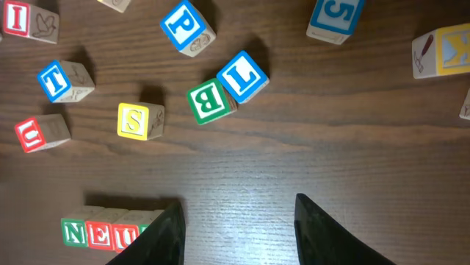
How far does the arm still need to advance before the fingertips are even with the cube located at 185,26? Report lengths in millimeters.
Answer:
~134 mm
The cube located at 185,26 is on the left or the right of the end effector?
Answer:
left
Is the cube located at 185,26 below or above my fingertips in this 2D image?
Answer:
above
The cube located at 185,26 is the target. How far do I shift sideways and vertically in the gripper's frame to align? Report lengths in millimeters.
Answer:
left by 38 mm; up by 69 mm
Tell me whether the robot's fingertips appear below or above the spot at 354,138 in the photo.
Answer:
below
